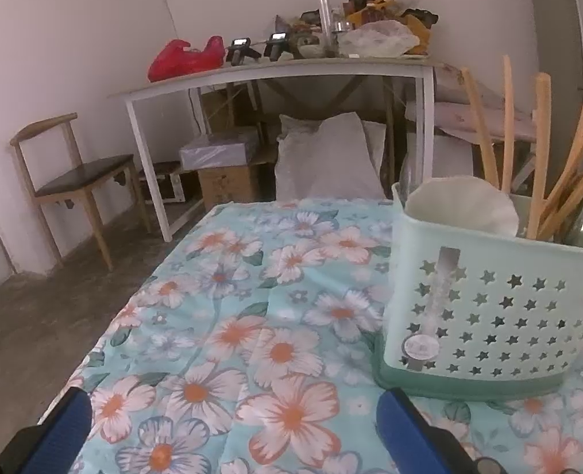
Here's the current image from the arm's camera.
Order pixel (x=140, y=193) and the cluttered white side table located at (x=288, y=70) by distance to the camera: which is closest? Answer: The cluttered white side table located at (x=288, y=70).
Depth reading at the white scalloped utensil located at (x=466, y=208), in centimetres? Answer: 17.2 centimetres.
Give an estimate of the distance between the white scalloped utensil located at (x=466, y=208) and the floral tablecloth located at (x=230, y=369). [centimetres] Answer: 19.9 centimetres.
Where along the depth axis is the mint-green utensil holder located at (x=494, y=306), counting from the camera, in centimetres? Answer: 18.9 centimetres.
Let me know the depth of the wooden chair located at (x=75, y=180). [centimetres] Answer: 127.2 centimetres.
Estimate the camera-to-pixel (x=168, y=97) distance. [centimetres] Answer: 212.3 centimetres.
